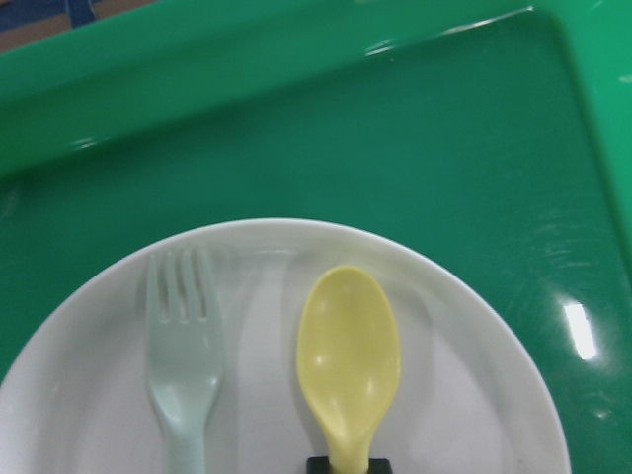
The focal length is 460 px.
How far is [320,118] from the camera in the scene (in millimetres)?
162

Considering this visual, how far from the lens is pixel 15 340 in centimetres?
16.4

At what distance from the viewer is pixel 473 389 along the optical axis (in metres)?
0.156

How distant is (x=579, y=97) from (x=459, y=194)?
0.054 metres

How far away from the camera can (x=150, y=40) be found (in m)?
0.135

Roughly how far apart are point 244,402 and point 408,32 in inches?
5.48

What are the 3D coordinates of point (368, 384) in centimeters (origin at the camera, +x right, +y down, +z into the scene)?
(1.7, 4.6, 14.4)

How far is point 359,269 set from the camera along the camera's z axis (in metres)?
0.151

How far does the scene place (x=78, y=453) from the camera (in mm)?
159

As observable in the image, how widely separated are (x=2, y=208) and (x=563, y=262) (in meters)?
0.200

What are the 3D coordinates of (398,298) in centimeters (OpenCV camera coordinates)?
(2.8, 2.0, 15.5)

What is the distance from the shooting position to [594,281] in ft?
0.534

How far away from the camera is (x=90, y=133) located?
158 mm

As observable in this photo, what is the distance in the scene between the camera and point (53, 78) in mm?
139

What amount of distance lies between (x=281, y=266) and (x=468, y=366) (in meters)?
0.072

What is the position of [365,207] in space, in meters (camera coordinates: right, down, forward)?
(0.018, -0.011, 0.162)

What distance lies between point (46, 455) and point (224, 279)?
8.5 centimetres
